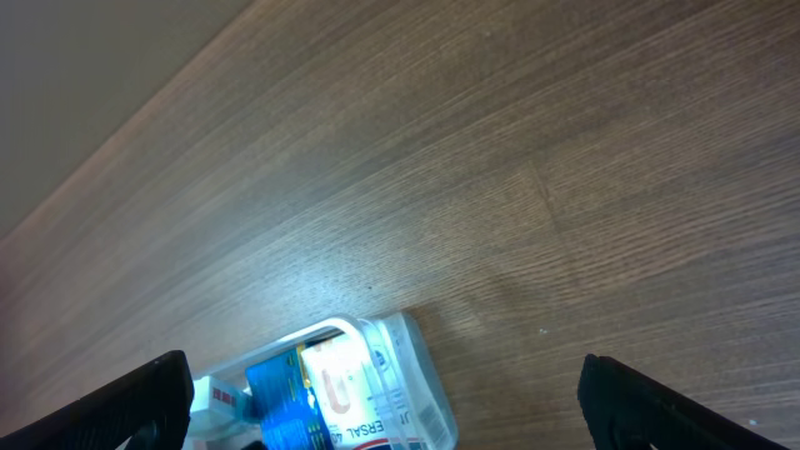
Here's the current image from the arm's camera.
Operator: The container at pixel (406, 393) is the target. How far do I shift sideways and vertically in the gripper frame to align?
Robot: right: 0.7 cm, down: 16.2 cm
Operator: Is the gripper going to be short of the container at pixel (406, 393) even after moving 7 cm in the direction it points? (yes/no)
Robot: yes
